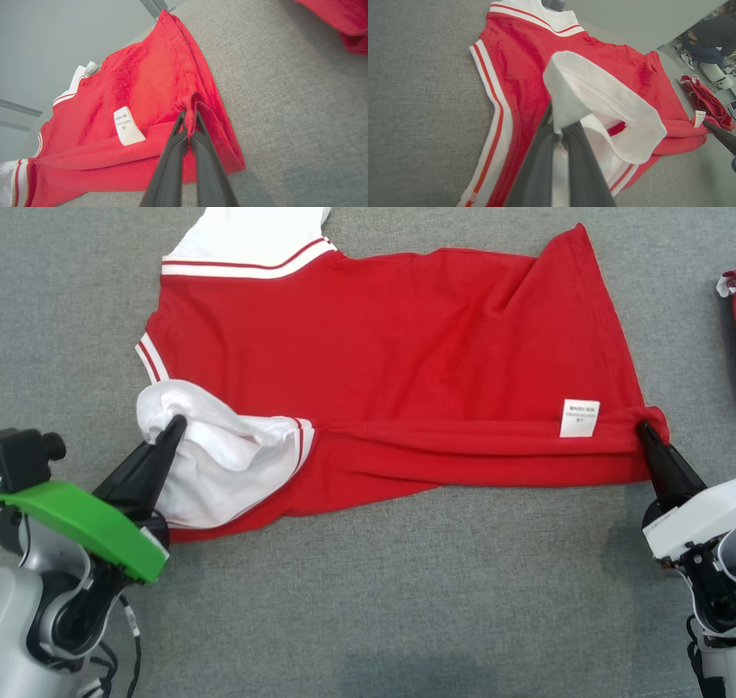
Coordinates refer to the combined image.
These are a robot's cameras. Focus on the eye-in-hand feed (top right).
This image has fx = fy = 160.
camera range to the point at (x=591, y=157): 6.4 cm
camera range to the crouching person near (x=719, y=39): 170.6 cm
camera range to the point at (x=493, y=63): 15.7 cm
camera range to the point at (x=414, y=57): 13.0 cm
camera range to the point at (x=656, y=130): 11.4 cm
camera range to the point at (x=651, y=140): 11.2 cm
